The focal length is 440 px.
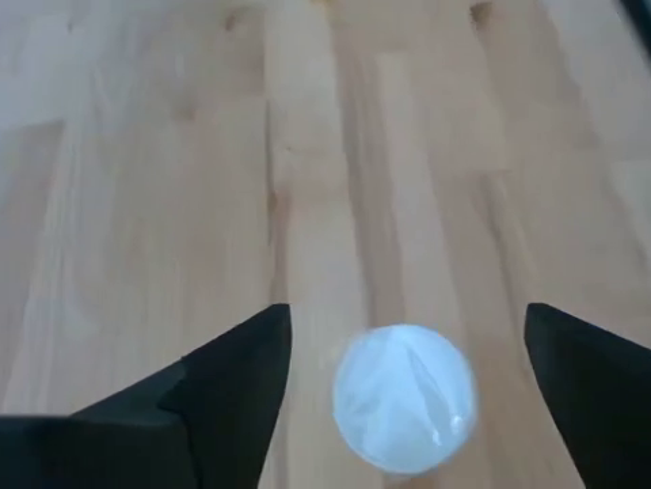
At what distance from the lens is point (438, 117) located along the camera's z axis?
0.834 feet

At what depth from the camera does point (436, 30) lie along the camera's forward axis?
28.3cm

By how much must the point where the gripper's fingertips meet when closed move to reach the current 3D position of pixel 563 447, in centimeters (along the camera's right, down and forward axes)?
(7.8, 6.5, 6.6)

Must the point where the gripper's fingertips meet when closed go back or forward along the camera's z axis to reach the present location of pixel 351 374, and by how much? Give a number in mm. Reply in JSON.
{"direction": "forward", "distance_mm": 34}

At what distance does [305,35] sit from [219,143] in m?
0.10

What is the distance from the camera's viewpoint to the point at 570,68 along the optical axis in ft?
0.82

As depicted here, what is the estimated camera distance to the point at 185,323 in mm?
235

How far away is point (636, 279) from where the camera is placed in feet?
0.63

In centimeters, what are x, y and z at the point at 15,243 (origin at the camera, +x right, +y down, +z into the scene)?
(-18.4, 0.0, 28.0)

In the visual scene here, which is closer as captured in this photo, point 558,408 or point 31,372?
point 558,408

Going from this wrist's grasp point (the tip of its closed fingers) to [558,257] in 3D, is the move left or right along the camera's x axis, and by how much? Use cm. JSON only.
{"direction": "right", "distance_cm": 9.3}

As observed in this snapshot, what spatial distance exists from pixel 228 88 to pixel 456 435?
255mm

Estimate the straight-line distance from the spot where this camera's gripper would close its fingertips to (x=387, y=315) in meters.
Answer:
0.11

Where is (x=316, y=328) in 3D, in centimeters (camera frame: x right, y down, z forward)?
(-0.4, 4.1, 21.8)

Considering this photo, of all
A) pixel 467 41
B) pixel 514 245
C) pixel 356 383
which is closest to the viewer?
pixel 356 383

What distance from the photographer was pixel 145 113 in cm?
30.4

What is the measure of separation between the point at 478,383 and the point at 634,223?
4.47 inches

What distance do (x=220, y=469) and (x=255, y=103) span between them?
0.825 feet

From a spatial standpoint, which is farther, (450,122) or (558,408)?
(450,122)

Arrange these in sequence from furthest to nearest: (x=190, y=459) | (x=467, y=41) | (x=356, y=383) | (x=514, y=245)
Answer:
1. (x=467, y=41)
2. (x=514, y=245)
3. (x=356, y=383)
4. (x=190, y=459)

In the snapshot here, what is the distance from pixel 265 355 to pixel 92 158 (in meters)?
0.26

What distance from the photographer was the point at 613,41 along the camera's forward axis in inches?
9.85

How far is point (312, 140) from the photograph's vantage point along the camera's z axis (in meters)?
0.27

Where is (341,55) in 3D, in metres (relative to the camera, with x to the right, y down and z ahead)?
(0.011, -0.125, 0.290)

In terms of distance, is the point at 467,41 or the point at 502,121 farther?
the point at 467,41

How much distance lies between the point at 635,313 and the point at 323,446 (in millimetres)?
155

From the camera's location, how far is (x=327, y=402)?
0.20 metres
